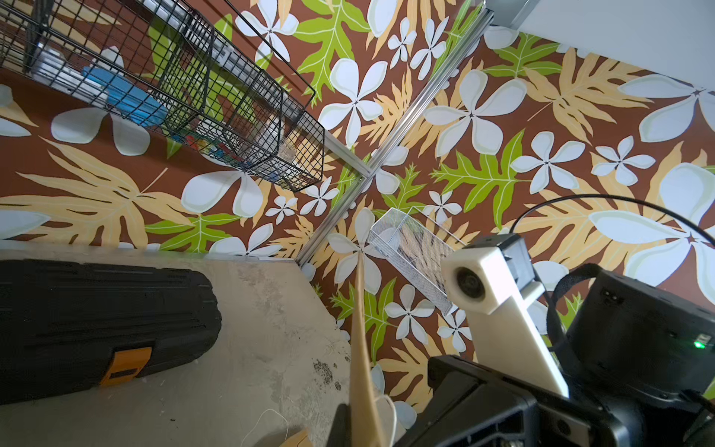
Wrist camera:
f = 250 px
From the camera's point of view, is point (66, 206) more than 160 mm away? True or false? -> true
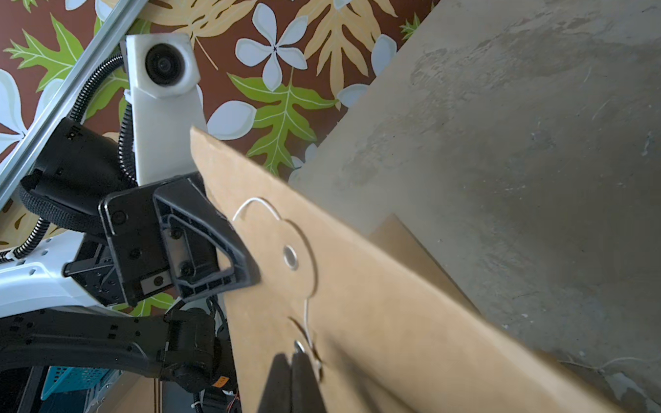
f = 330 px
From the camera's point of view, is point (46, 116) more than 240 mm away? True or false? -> true
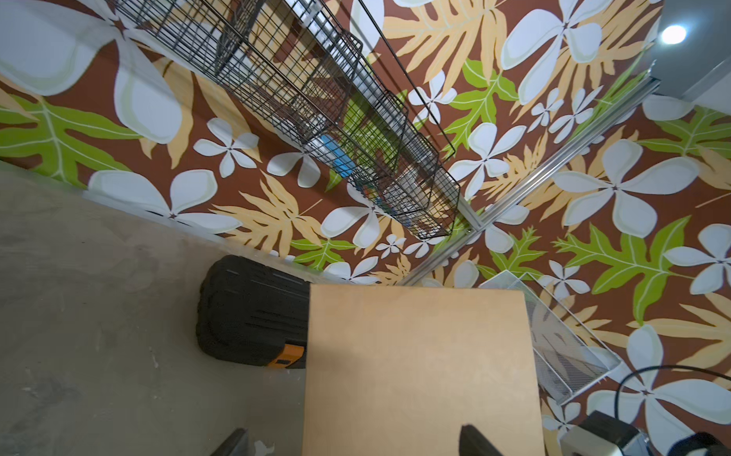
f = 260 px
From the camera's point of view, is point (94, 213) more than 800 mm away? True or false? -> false
